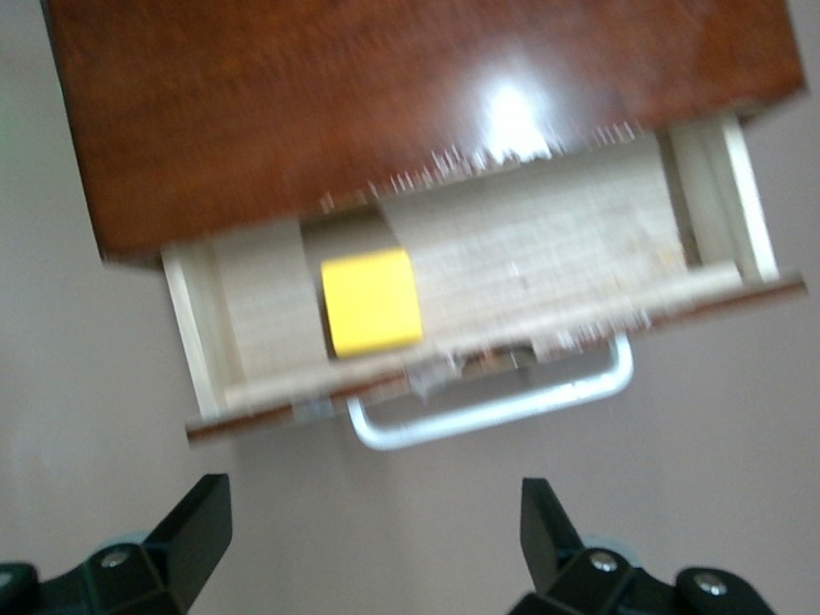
Query: If the photo were rotated 360 degrees, which side would the handle end up on, left or right?
Result: Right
Query: If the camera pans right, will the handle drift toward the middle of the frame?
Result: Yes
